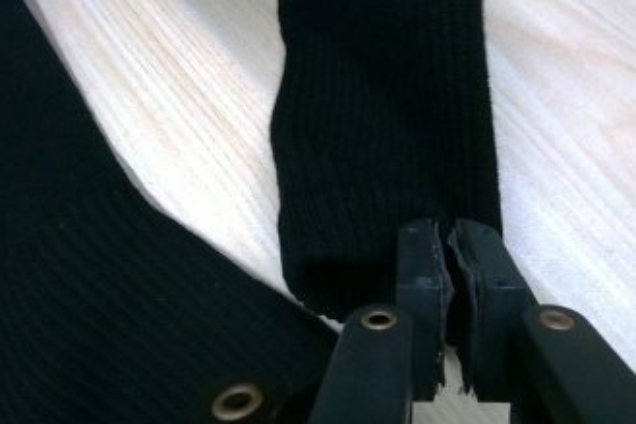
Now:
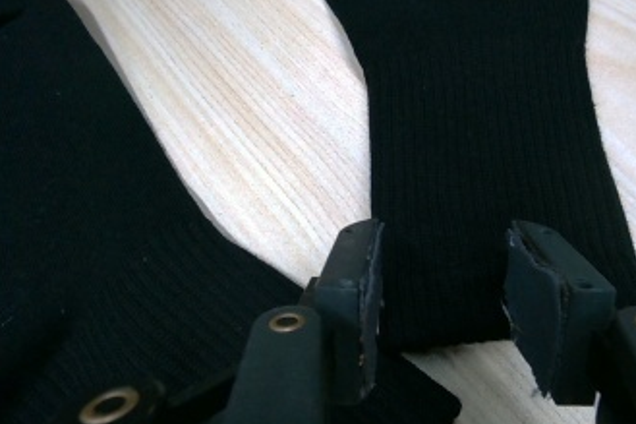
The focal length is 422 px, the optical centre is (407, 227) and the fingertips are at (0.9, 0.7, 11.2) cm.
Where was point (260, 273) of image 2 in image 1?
[184, 244]
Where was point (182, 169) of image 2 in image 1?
[112, 135]
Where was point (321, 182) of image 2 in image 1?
[257, 154]
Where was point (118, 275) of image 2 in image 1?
[33, 242]
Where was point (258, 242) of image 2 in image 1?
[188, 214]
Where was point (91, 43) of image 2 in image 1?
out of view
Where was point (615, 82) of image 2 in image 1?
[559, 64]
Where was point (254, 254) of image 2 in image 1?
[183, 226]
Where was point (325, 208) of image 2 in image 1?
[259, 179]
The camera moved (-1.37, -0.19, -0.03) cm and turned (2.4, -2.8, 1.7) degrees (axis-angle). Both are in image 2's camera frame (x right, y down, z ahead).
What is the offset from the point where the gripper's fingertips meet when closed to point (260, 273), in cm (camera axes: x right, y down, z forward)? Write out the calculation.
Match in image 1: (184, 244)
Lens distortion: small
Corrected for the turn = (184, 244) rotated by (-2.4, 2.8, -1.7) degrees = (210, 267)
Parallax in x = 210 − 260 = -50 px
Pixels from centre = 210 − 407 = -197 px
Depth = (focal length × move right − pixels from centre × move ahead) / parallax = (422 × (-1.37) − (-197) × (-0.03)) / (-50) = (-578.14 − 5.91) / (-50) = -584.05 / (-50) = 11.7 cm
Right of the camera = (x − centre x) × depth / focal length = (260 − 407) × 11.7 / 422 = -4.1 cm
Down from the camera = (y − centre y) × depth / focal length = (273 − 227) × 11.7 / 422 = 1.3 cm
From the fingertips = (right, down, depth) − fingertips = (-4.1, 1.3, 11.7) − (0.9, 0.7, 11.2) = (-5.0, 0.6, 0.5) cm
Between the fingers? maybe
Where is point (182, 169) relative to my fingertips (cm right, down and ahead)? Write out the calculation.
Match in image 1: (112, 135)
Lens distortion: small
Corrected for the turn = (112, 135) rotated by (-2.4, 2.8, -1.7) degrees = (142, 164)
Parallax in x = 142 − 182 = -40 px
Pixels from centre = 142 − 407 = -265 px
Depth = (focal length × move right − pixels from centre × move ahead) / parallax = (422 × (-1.37) − (-265) × (-0.03)) / (-40) = (-578.14 − 7.95) / (-40) = -586.09 / (-40) = 14.7 cm
Right of the camera = (x − centre x) × depth / focal length = (182 − 407) × 14.7 / 422 = -7.8 cm
Down from the camera = (y − centre y) × depth / focal length = (169 − 227) × 14.7 / 422 = -2.0 cm
From the fingertips = (right, down, depth) − fingertips = (-7.8, -2.0, 14.7) − (0.9, 0.7, 11.2) = (-8.7, -2.7, 3.5) cm
Between the fingers? no
